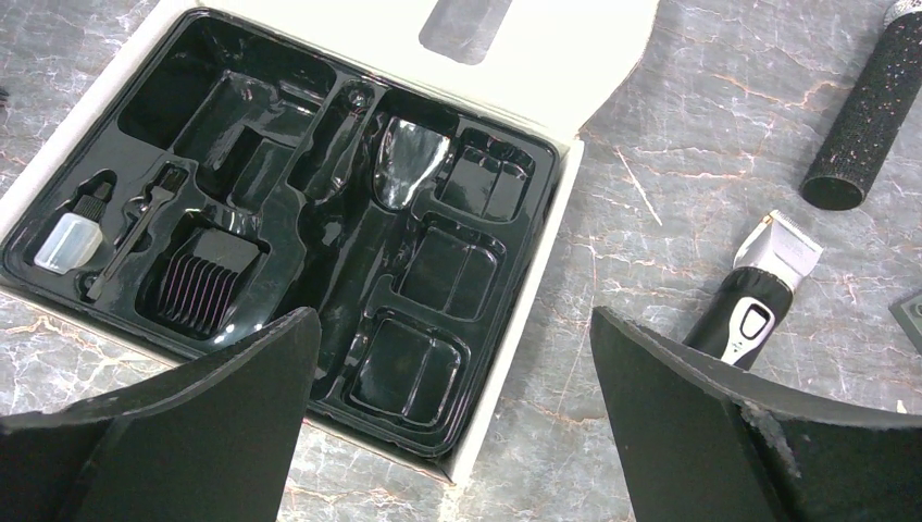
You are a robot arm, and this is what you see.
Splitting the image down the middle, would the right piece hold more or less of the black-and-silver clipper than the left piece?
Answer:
More
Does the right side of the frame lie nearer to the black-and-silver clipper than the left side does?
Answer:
Yes
